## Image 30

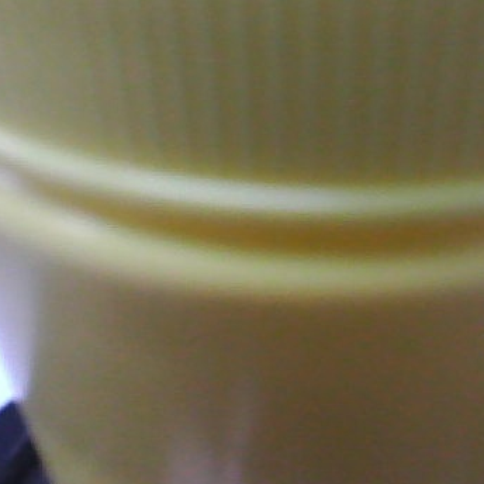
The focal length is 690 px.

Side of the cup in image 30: right.
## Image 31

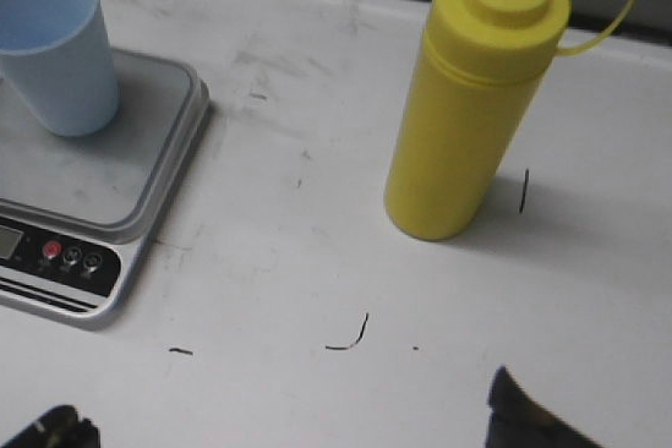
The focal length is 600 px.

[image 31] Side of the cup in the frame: left.
